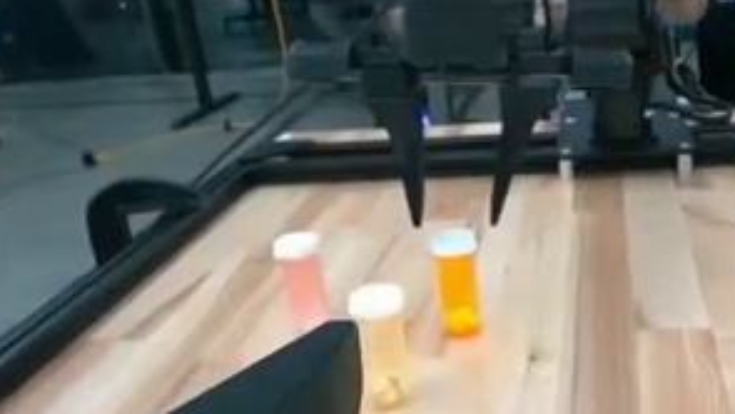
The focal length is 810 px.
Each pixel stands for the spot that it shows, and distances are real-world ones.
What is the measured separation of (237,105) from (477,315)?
3.464m

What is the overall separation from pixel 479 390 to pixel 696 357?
0.119m

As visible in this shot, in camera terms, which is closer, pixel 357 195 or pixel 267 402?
pixel 267 402

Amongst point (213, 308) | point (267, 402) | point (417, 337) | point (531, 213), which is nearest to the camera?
point (267, 402)

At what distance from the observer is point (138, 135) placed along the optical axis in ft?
12.313

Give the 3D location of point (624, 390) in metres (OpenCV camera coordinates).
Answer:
(0.132, 0.094, 0.400)

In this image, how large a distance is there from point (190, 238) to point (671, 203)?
39.3 cm

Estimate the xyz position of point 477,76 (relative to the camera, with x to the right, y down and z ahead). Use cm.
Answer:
(5.5, -6.5, 39.8)

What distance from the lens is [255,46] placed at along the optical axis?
387.7 cm

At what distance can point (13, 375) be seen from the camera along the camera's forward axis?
504 millimetres

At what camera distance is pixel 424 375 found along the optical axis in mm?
447

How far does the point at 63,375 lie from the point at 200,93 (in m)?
3.493

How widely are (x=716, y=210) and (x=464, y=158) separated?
0.801ft

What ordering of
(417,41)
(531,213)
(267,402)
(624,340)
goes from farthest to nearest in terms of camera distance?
1. (531,213)
2. (624,340)
3. (417,41)
4. (267,402)

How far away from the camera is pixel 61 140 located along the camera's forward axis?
12.520 feet

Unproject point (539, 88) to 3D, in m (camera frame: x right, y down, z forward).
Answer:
(0.090, -0.062, 0.414)

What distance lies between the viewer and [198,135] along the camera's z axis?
11.889ft

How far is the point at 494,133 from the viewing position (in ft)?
2.678

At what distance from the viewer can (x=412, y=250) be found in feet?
1.985

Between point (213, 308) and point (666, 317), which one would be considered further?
point (213, 308)

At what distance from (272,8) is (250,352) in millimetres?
3397

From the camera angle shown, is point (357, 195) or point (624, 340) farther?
point (357, 195)

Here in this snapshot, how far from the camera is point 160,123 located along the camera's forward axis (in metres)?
3.872
